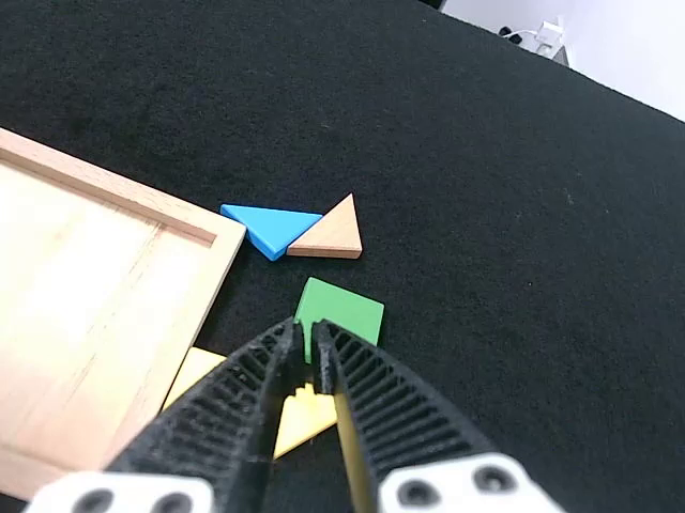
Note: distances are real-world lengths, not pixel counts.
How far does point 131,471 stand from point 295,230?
13.9 centimetres

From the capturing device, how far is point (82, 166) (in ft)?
0.660

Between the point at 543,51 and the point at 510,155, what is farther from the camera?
the point at 543,51

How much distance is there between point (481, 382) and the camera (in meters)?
0.208

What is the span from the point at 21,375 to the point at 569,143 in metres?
0.316

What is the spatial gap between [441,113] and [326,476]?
8.34 inches

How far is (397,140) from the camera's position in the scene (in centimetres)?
27.0

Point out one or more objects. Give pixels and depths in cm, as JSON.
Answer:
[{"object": "green square", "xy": [344, 311], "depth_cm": 19.6}, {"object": "tan triangle", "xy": [334, 233], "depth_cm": 21.6}, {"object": "blue triangle", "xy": [273, 227], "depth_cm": 20.9}, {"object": "yellow triangle", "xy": [295, 420], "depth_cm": 17.7}]

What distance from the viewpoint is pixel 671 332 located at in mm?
256

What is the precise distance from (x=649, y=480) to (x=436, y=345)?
4.23 inches

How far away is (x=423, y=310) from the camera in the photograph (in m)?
0.218

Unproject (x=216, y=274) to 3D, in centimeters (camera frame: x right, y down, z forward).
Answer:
(-4.8, 1.0, 19.4)

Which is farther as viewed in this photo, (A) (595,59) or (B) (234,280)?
(A) (595,59)

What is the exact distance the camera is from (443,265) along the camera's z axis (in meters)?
0.234

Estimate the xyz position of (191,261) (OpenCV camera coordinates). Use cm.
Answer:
(-5.9, 0.5, 19.8)

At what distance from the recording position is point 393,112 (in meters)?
0.280

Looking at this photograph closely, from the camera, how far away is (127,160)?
0.214m

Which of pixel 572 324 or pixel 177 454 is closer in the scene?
pixel 177 454
